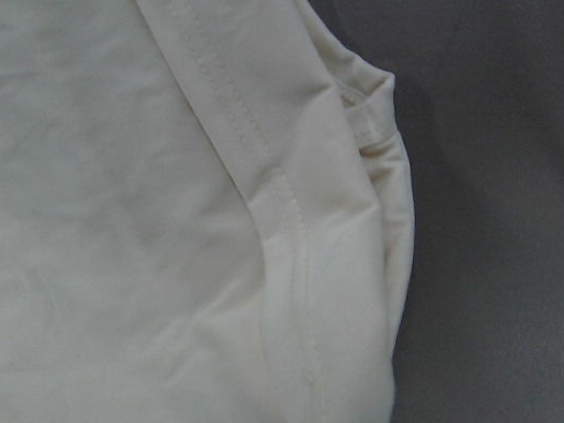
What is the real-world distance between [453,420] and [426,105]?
13.3 cm

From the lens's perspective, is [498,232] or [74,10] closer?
[498,232]

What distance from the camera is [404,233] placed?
213 mm

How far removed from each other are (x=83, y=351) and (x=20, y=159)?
0.098 meters

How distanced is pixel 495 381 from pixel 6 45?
0.268 meters

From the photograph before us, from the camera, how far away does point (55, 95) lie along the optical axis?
222mm

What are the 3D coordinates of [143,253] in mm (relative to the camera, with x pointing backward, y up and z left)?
(-237, -20, 67)

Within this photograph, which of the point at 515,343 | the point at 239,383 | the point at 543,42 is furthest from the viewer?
the point at 239,383

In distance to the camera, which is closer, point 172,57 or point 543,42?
point 543,42

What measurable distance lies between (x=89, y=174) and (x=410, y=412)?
17.9 cm

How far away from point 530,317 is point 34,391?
0.761 ft

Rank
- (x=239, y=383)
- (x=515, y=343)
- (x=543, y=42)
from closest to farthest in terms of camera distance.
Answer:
(x=543, y=42)
(x=515, y=343)
(x=239, y=383)

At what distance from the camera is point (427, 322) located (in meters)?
0.211

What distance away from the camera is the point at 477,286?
0.205 m

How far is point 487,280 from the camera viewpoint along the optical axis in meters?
0.204

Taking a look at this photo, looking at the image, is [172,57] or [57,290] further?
[57,290]

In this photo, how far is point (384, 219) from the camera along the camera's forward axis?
0.702ft

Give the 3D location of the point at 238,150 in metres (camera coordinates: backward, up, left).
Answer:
(-0.225, 0.028, 0.020)

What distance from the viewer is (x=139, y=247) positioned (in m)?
0.237

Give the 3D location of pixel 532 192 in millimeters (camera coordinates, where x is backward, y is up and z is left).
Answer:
(-196, 7, -98)

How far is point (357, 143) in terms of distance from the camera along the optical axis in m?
0.213

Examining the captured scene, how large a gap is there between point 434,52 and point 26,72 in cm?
18.5

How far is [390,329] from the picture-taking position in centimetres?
20.2
